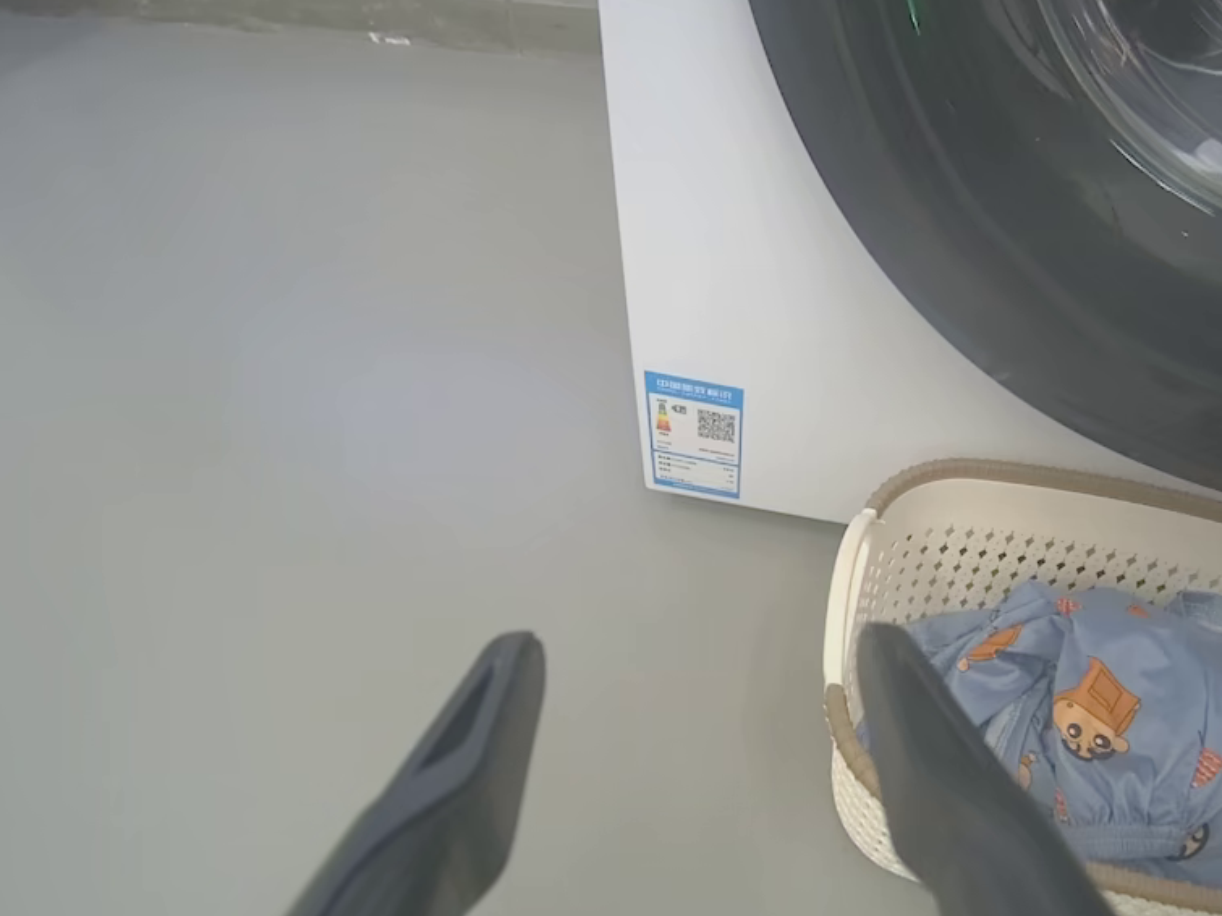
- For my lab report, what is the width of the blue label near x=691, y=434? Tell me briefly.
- About 6.4 cm.
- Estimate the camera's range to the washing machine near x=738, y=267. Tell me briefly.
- The depth is 42.5 cm.
